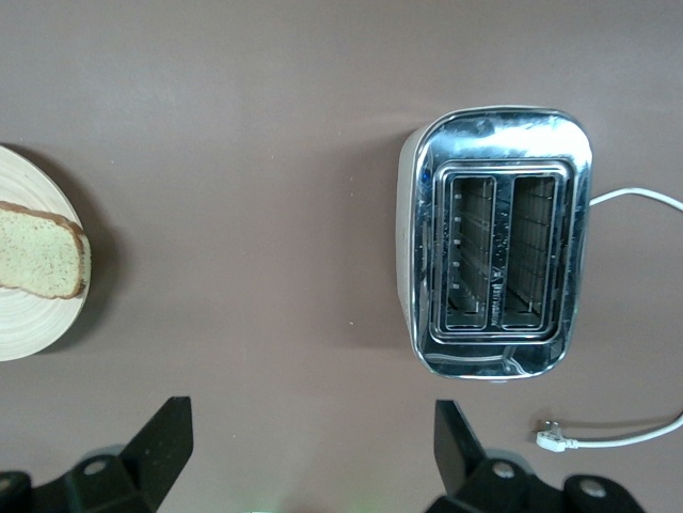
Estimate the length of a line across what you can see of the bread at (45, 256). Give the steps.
Actual size ≈ 11.3 cm
Opposite edges: (45, 212), (45, 297)
Apparent size = 297 − 212 = 85 px
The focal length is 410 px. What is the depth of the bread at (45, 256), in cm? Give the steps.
Distance from the camera = focal length × actual size / apparent size = 410 × 11.3 / 85 = 54.5 cm
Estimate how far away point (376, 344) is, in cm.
58.2
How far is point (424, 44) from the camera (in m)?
0.496
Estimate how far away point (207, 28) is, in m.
0.501
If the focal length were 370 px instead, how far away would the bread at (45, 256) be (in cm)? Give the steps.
Distance from the camera = focal length × actual size / apparent size = 370 × 11.3 / 85 = 49.2 cm
